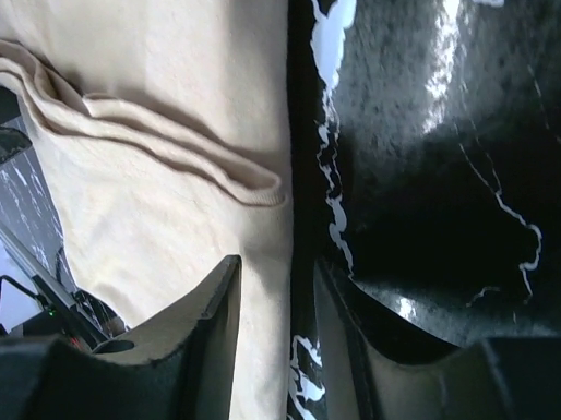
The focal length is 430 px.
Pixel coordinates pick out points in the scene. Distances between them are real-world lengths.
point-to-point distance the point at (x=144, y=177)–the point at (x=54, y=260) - 407 millimetres
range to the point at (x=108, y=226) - 253 millimetres
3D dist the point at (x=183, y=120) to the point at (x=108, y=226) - 136 millimetres
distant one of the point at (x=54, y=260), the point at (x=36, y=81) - the point at (x=54, y=260)
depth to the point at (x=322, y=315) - 123 millimetres
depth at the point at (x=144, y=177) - 178 millimetres
